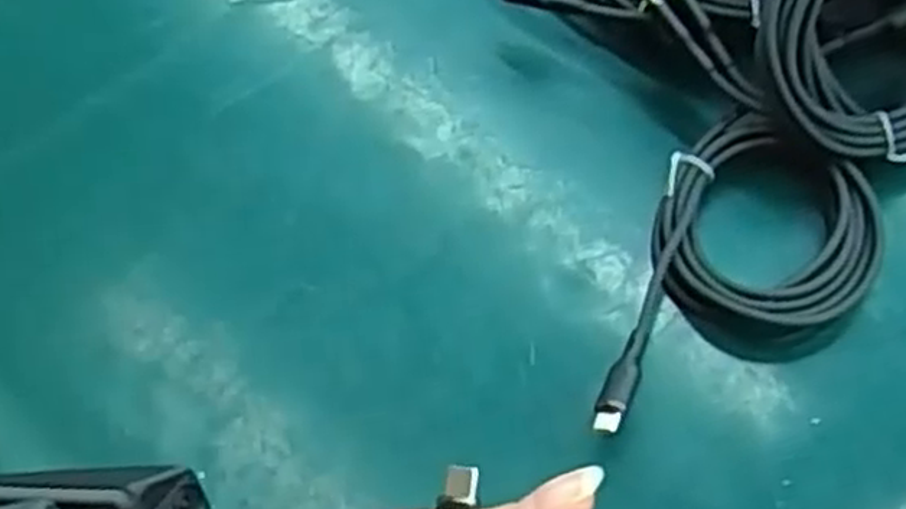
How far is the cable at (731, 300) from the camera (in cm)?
35.5
